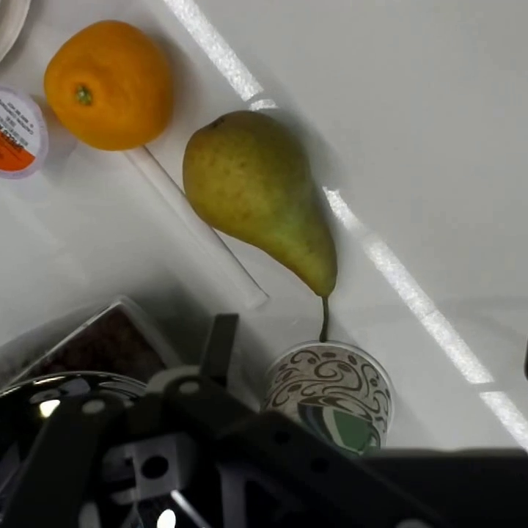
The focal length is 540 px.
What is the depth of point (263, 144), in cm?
25.8
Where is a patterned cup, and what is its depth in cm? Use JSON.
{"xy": [328, 382], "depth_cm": 30.2}
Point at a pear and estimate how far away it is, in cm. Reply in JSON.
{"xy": [250, 191], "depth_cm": 25.8}
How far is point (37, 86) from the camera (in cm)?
31.9
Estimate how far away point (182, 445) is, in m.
0.11
